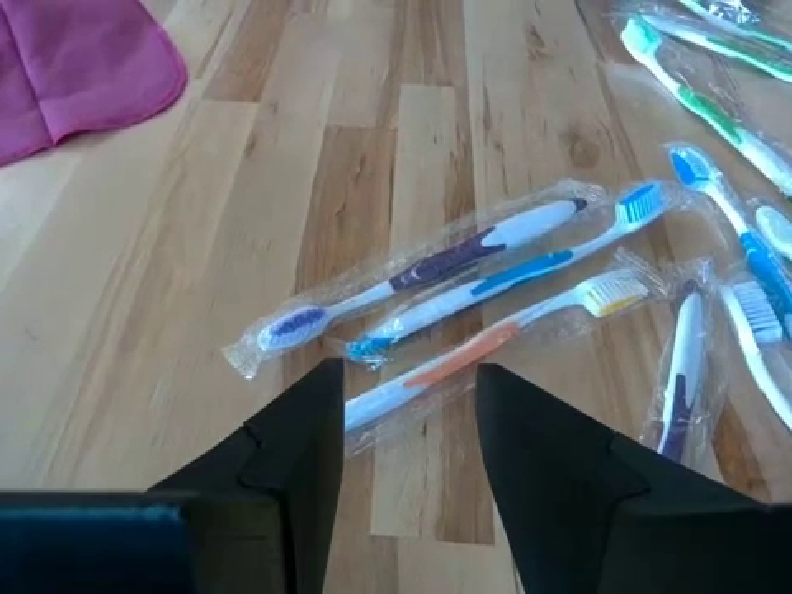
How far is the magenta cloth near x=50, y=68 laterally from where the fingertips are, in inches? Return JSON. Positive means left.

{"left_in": 8.4}

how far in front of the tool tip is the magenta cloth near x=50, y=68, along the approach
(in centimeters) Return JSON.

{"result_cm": 27.5}

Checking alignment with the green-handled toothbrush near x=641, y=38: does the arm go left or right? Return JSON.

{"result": "right"}

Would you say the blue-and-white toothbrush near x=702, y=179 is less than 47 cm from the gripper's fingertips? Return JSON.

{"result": true}

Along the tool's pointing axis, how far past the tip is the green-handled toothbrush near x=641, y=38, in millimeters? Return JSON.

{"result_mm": 319}

